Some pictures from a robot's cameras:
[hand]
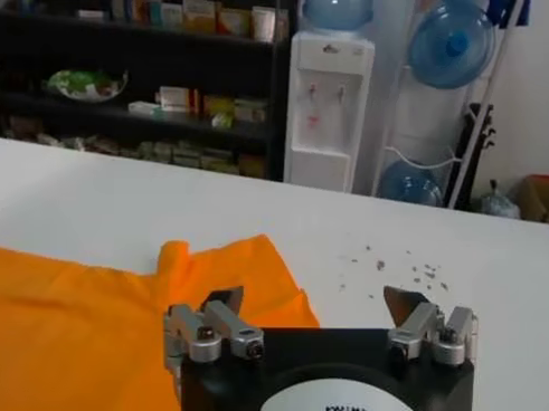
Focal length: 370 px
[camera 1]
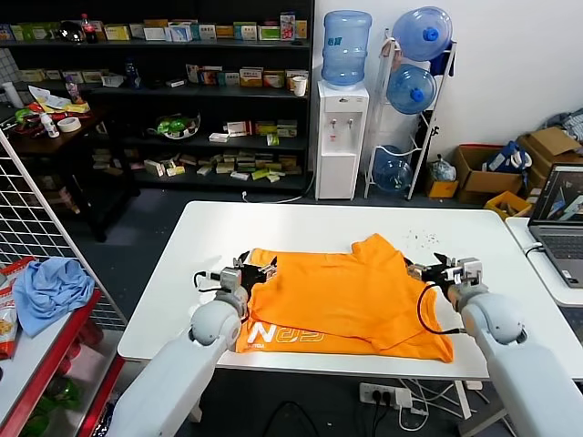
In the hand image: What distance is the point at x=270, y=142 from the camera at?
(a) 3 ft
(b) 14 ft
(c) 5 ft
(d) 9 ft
(c) 5 ft
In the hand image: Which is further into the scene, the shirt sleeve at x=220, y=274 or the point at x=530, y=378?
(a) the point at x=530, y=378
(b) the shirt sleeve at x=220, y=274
(b) the shirt sleeve at x=220, y=274
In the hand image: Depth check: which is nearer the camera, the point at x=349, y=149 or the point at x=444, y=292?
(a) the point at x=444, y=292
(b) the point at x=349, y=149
(a) the point at x=444, y=292
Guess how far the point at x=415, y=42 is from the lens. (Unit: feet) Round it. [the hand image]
4 ft
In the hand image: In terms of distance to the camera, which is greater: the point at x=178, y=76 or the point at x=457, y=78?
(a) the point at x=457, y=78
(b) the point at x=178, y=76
(b) the point at x=178, y=76
